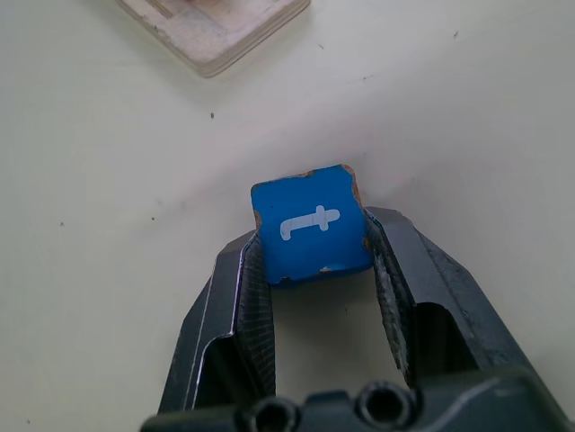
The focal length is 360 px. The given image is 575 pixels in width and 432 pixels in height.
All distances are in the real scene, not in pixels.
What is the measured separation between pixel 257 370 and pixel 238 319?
12mm

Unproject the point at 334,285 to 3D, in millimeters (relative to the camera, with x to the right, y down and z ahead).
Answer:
(15, 20, 102)

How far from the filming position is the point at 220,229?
0.11 m

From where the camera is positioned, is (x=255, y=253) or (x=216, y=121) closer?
(x=255, y=253)

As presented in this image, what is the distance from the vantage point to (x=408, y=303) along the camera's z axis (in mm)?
62

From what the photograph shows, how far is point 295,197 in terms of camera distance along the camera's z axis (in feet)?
0.33

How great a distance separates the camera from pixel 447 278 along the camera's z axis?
0.212ft

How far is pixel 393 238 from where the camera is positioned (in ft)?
0.24

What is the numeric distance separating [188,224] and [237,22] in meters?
0.07

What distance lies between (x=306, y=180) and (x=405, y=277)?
1.78 inches

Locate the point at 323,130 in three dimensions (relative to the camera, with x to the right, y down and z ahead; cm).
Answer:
(1.4, -2.9, 11.8)

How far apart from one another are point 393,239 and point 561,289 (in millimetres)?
59

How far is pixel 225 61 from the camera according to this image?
0.414ft

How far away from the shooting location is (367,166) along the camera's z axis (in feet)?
0.37

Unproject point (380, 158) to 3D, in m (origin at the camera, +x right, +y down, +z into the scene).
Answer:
(0.031, -0.018, 0.113)

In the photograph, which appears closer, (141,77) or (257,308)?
(257,308)

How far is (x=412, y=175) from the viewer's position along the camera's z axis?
0.362 ft

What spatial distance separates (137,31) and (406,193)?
0.390 ft

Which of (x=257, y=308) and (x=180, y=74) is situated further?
(x=180, y=74)

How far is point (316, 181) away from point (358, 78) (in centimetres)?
4.4

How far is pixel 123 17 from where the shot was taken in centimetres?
14.0
